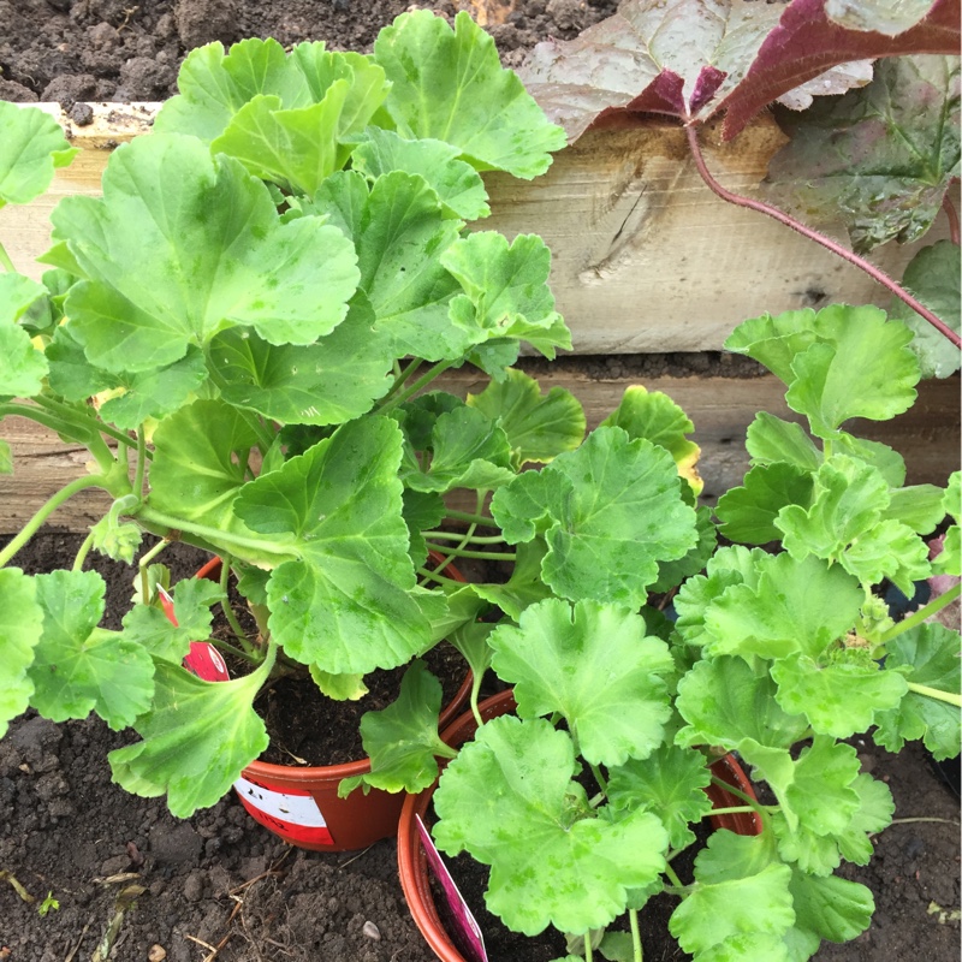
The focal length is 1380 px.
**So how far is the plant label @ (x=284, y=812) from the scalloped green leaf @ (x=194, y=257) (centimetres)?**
Approximately 25.5 centimeters.

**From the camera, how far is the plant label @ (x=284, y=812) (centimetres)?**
Approximately 59.6 centimeters.

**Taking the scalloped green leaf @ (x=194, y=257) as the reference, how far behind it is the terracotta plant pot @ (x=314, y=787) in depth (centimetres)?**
Approximately 10.6 centimeters.

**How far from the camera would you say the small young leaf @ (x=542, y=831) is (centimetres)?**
Approximately 46.3 centimeters.

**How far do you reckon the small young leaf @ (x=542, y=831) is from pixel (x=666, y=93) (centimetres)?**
Approximately 29.9 centimeters.

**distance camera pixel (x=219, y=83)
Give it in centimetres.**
Approximately 52.4 centimeters.

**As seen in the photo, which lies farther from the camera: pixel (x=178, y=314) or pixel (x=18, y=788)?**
Pixel (x=18, y=788).

